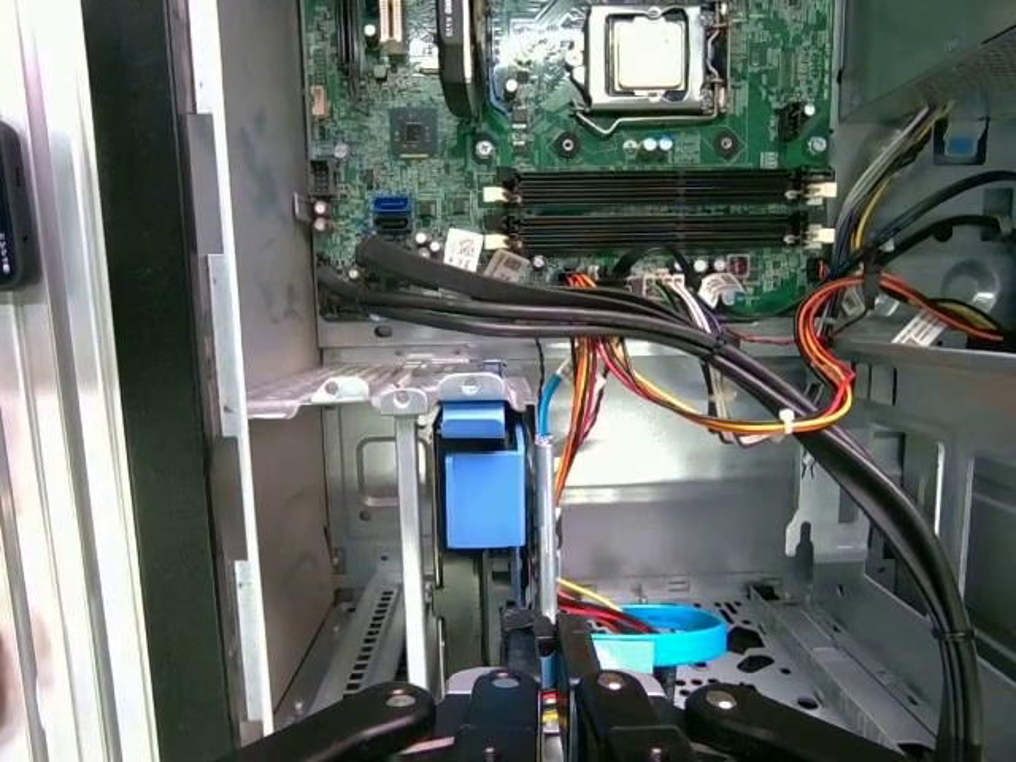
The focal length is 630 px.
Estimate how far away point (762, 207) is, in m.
0.30
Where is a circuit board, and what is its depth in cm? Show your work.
Location: (361, 103)
Opposite edges: (308, 134), (827, 134)
Apparent span = 827 - 308 = 519 px
True span: about 24.5 cm
Depth = focal length * true span / apparent span = 630 * 24.5 / 519 = 29.7 cm
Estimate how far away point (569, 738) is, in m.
0.11
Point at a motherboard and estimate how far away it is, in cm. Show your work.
Location: (534, 142)
Opposite edges: (310, 156), (827, 156)
Apparent span = 827 - 310 = 517 px
True span: about 24.4 cm
Depth = focal length * true span / apparent span = 630 * 24.4 / 517 = 29.7 cm
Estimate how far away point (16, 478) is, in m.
0.33
